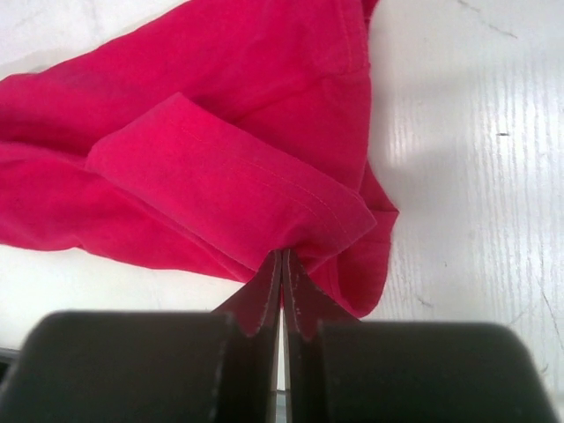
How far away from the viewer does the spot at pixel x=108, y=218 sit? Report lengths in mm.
Around 307 mm.
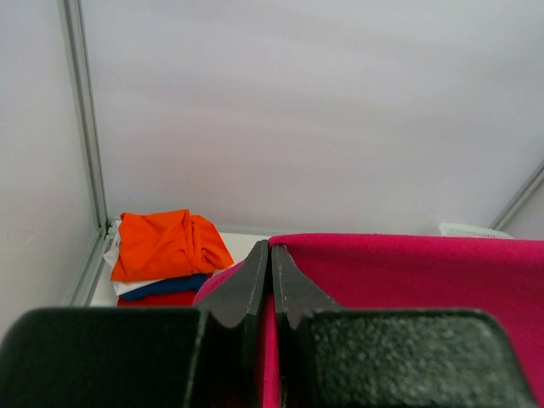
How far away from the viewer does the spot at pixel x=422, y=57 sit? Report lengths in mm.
Around 714 mm.
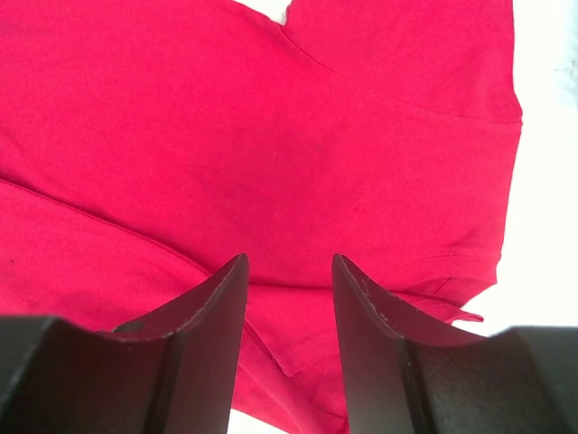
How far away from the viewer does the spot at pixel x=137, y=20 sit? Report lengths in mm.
Around 282 mm.
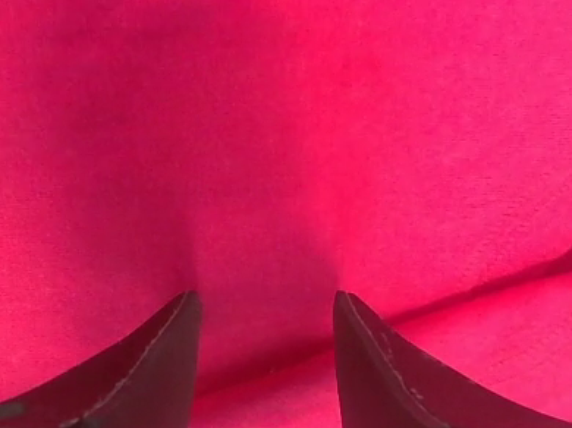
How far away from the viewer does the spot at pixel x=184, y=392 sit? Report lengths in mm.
Around 126 mm.
